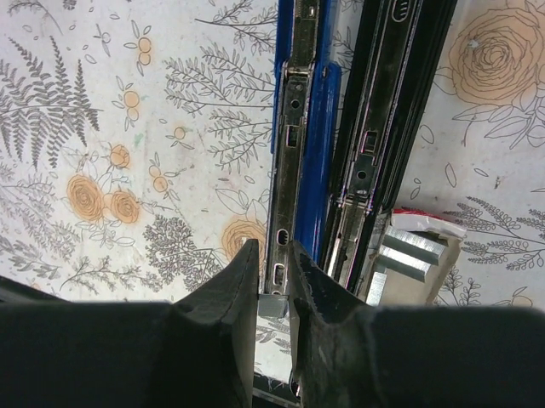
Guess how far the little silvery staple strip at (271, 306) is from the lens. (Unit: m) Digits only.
0.150
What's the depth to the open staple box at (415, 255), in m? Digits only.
0.185
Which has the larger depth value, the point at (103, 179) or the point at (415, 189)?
point at (103, 179)
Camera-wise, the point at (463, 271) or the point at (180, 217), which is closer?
point at (463, 271)
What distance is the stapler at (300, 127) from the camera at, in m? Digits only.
0.162
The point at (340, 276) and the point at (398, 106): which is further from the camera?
point at (340, 276)
